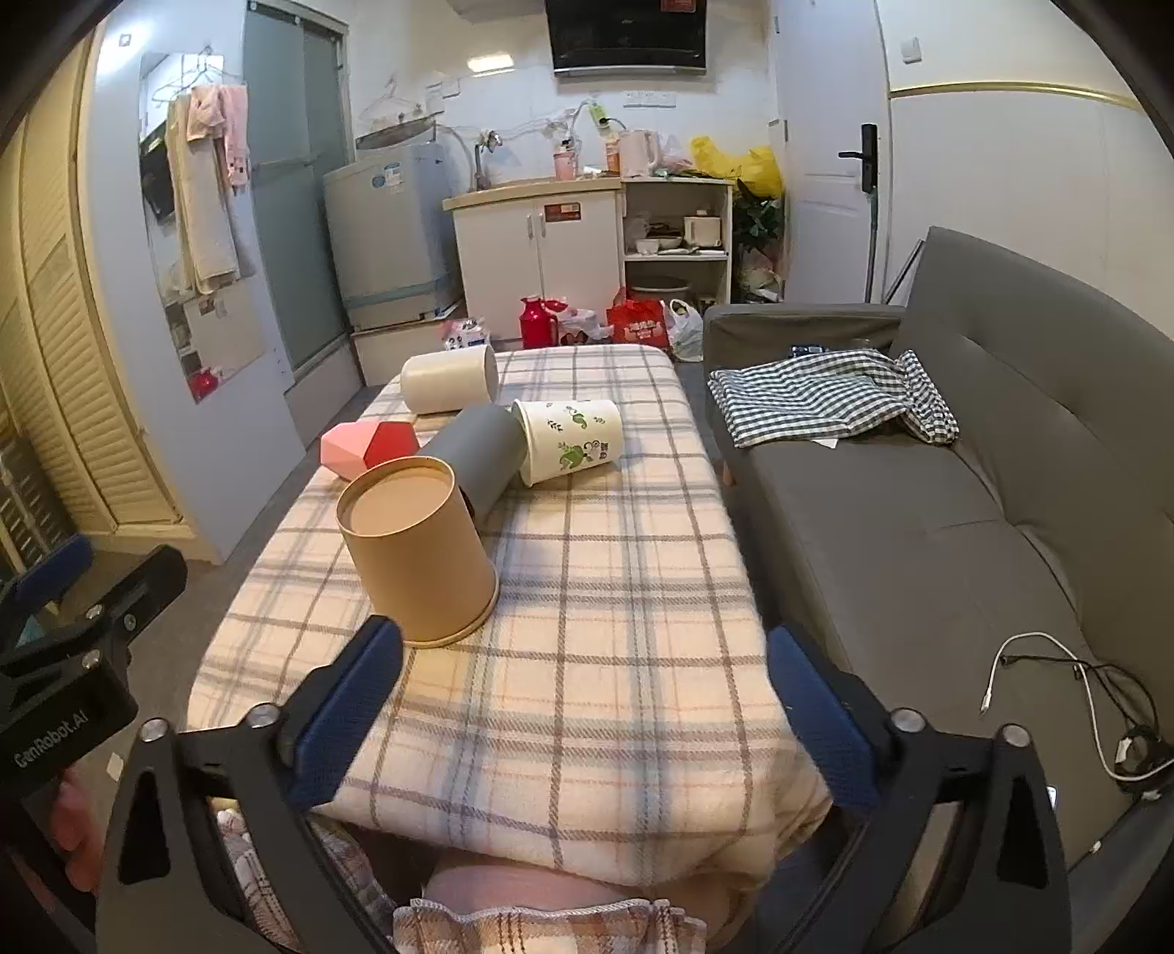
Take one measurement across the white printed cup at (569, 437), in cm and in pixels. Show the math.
Physical size ≈ 5.7 cm
Opposite edges: (564, 401), (574, 472)
Size in the image = sqrt((574 - 564)^2 + (472 - 401)^2) = 72 px
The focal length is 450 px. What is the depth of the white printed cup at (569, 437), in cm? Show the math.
Distance from the camera = focal length * physical size / size in the image = 450 * 5.7 / 72 = 35.6 cm
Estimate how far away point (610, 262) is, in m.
1.732
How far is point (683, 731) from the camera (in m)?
0.203
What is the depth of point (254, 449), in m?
1.201
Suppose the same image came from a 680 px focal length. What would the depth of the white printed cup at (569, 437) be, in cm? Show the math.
Distance from the camera = focal length * physical size / size in the image = 680 * 5.7 / 72 = 53.8 cm
